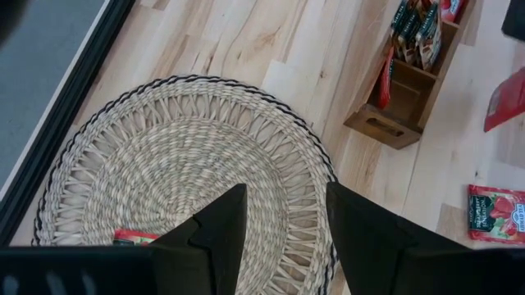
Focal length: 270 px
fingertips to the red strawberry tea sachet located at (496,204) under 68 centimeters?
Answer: Yes
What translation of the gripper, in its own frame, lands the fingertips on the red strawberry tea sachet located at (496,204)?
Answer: Right: 26.4 centimeters, down: 11.1 centimeters, forward: 17.4 centimeters
